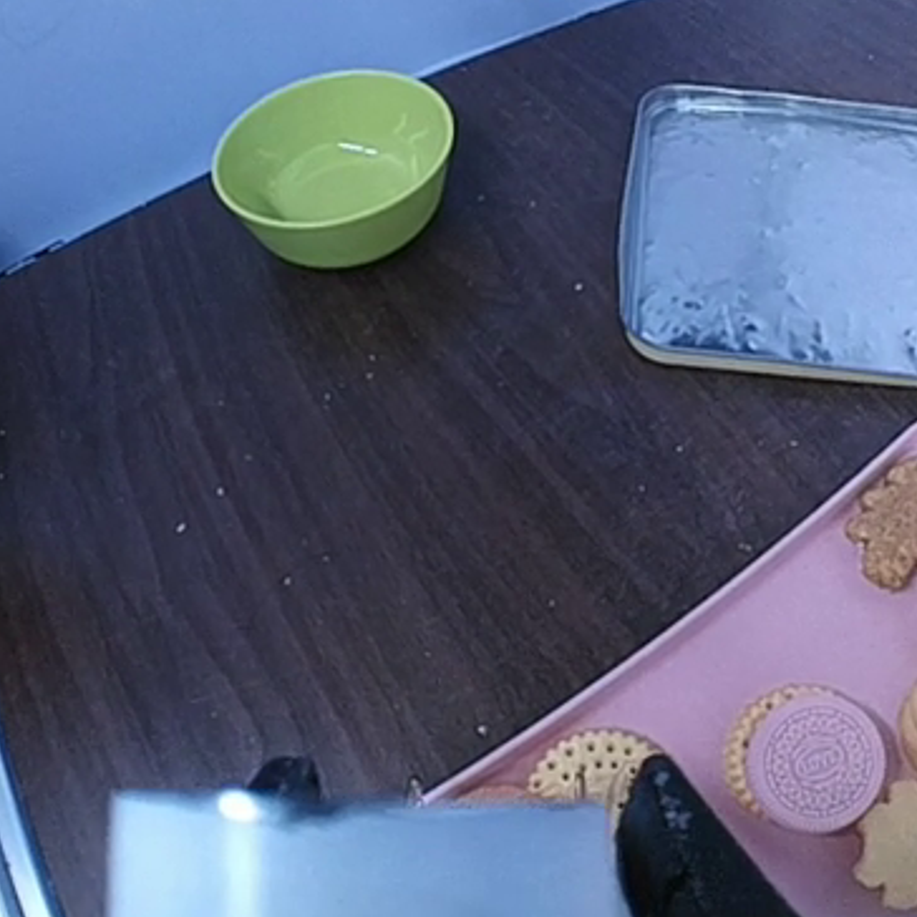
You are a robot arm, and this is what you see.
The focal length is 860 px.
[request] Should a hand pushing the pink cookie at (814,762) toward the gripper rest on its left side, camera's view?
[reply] no
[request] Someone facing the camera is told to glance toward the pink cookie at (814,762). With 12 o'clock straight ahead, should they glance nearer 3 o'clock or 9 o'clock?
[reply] 9 o'clock
